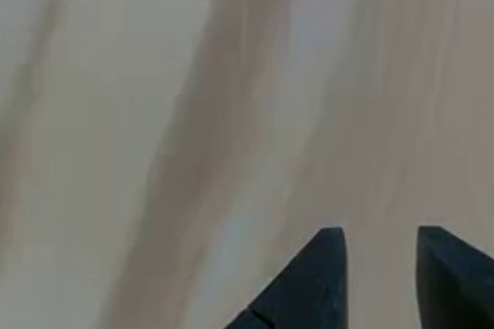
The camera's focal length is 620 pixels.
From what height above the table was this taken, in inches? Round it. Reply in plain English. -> It's 8 inches up.
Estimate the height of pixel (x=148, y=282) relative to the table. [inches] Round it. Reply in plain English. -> It's 0 inches up.
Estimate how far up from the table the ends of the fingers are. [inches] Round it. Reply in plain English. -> The drop is 4 inches.
